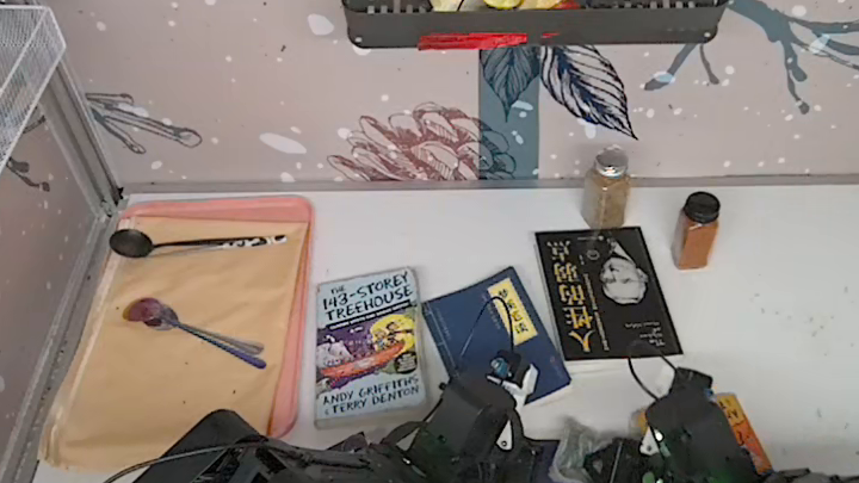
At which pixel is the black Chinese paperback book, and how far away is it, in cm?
(607, 299), 108.5 cm
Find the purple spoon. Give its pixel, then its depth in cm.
(148, 310), 109.1 cm
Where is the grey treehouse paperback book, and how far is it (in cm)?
(368, 326), 104.7 cm
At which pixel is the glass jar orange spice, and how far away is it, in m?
(693, 239), 1.097 m
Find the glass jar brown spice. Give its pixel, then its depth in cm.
(607, 197), 112.6 cm
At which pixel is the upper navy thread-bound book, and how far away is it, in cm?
(471, 323), 107.7 cm
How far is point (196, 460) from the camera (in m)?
0.524
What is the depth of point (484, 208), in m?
1.216
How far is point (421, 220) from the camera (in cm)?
119.6
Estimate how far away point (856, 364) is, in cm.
105.5
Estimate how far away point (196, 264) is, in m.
1.146
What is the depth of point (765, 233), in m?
1.230
